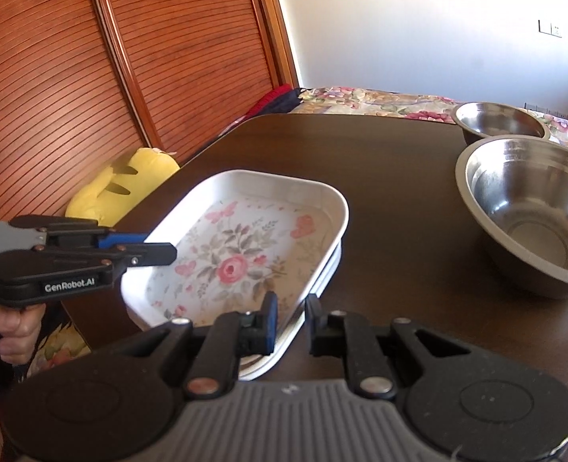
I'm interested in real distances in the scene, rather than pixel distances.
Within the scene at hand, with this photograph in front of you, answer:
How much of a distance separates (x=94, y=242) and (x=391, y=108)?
3.994ft

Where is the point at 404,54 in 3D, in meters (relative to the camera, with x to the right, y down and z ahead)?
(0.812, -1.200, 1.613)

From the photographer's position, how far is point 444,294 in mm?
178

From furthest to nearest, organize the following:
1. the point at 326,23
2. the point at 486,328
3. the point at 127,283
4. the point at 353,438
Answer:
1. the point at 326,23
2. the point at 127,283
3. the point at 486,328
4. the point at 353,438

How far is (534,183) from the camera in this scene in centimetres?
19.1

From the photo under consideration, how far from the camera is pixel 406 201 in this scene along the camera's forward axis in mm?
260

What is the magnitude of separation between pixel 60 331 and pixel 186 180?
1.876 ft

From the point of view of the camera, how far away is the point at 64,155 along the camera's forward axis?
0.643 meters

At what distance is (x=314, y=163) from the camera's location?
13.72 inches

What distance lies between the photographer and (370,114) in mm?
1104

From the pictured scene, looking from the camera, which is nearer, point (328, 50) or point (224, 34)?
point (224, 34)

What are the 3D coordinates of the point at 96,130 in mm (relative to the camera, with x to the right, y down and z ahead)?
(-558, -297, 709)

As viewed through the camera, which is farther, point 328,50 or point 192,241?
point 328,50

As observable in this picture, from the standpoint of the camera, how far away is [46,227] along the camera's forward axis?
0.603 ft

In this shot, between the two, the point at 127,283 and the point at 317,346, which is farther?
the point at 127,283

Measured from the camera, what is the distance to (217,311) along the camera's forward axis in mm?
163

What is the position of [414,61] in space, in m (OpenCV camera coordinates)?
(0.876, -1.143, 1.607)

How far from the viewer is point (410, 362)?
6.5 centimetres

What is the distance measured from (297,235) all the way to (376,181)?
15.1cm

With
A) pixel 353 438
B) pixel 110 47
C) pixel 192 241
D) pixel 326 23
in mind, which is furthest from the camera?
pixel 326 23

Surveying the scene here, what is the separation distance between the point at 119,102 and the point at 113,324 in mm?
792

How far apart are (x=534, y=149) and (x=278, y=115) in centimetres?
43.1

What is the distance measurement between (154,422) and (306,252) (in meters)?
0.138
